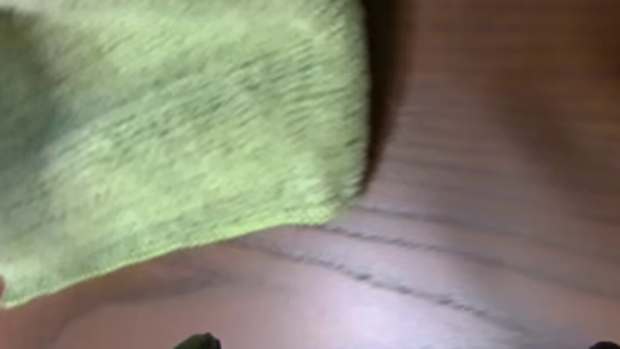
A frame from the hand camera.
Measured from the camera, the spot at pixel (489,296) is 158 millimeters away.
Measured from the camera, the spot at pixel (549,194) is 147 millimeters away.
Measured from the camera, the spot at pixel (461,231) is 159 millimeters away.
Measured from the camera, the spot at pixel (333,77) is 151 millimeters away.
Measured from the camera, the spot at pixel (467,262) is 160 millimeters away.
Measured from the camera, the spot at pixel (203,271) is 201 millimeters away.
